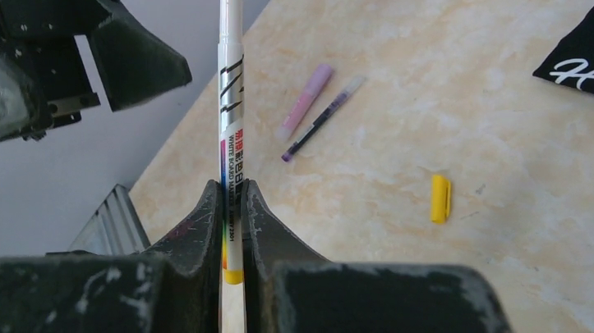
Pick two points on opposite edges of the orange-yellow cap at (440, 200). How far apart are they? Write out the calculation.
Physical size ~ 4.2 cm
Opposite edges: (440, 224), (441, 175)
Apparent size = sqrt((441 - 440)**2 + (224 - 175)**2) = 49 px
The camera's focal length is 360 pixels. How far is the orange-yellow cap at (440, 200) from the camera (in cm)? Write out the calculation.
Depth = focal length * physical size / apparent size = 360 * 4.2 / 49 = 30.9 cm
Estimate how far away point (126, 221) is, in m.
0.645
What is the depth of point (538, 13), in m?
0.332
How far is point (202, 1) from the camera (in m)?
0.675
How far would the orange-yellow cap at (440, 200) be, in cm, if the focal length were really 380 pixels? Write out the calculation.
Depth = focal length * physical size / apparent size = 380 * 4.2 / 49 = 32.6 cm
